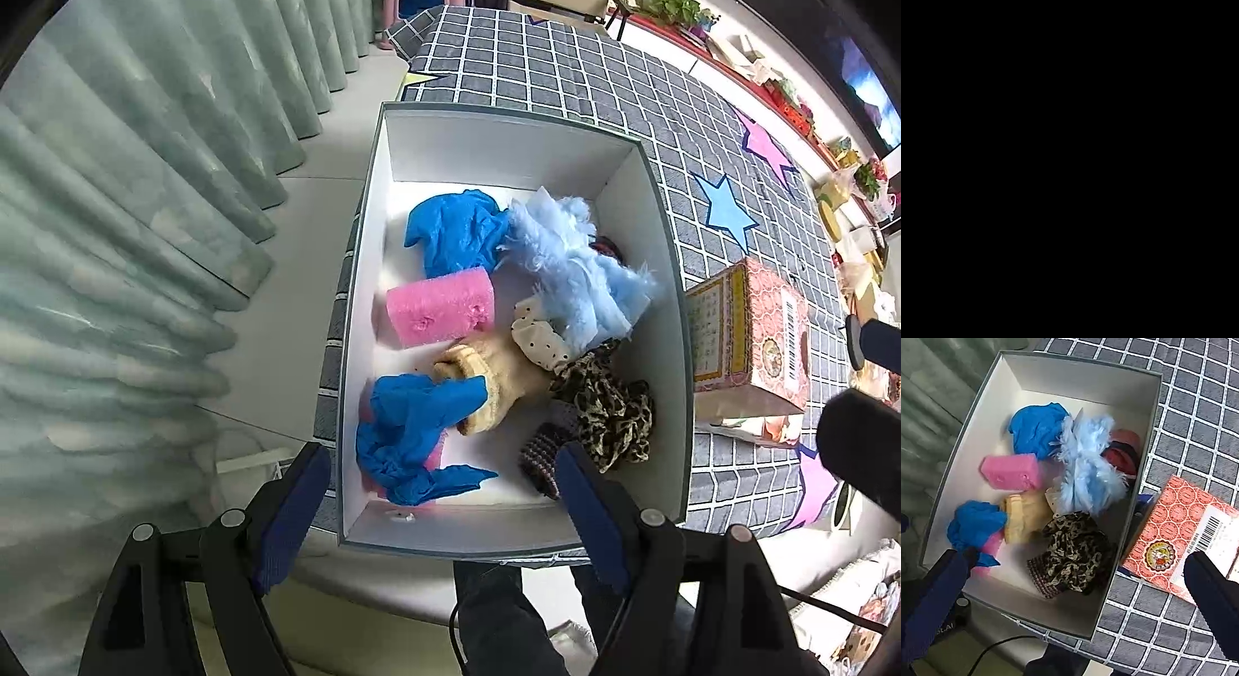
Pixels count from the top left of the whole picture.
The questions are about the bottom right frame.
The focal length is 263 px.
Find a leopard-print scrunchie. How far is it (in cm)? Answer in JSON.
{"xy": [1076, 548], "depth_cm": 24.7}
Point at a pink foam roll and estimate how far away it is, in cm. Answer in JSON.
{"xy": [1011, 472], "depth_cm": 30.1}
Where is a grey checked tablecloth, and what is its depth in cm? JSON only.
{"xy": [1220, 356], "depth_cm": 34.5}
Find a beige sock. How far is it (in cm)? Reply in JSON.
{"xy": [1025, 514], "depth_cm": 29.4}
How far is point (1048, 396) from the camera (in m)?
0.371
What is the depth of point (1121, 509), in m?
0.317
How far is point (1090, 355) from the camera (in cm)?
38.1
